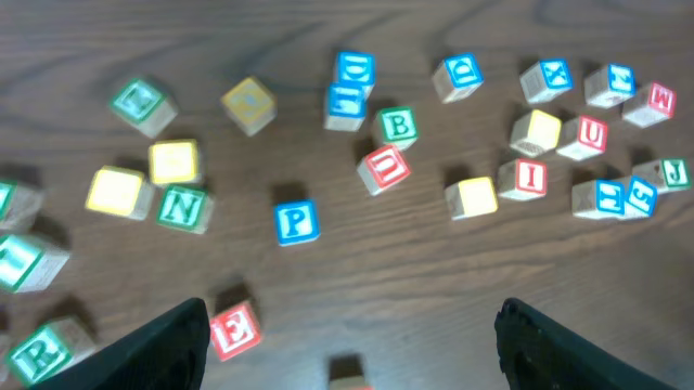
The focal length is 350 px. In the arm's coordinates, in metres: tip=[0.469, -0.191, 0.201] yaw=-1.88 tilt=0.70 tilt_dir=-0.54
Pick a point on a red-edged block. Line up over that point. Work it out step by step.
Red-edged block: pixel (236, 336)
Spot straight below the gripper: (301, 288)
Offset right in the picture ≈ -0.045 m
Offset up in the picture ≈ -0.032 m
Picture right, in the arm's axes = (cos(yaw), sin(yaw)) = (cos(-1.88), sin(-1.88)) = (-0.304, -0.953)
Picture up, in the arm's axes = (-sin(yaw), cos(yaw)) = (0.953, -0.304)
Move = offset right * picture right + offset up * picture up = -0.045 * (-0.304, -0.953) + (-0.032) * (0.953, -0.304) = (-0.017, 0.053) m
New position = tip + move = (0.469, -0.191) + (-0.017, 0.053) = (0.452, -0.138) m
Distance to move = sqrt((-0.017)^2 + 0.053^2) = 0.056 m
Lined up already (within 0.02 m)? 0.056 >= 0.02, so no
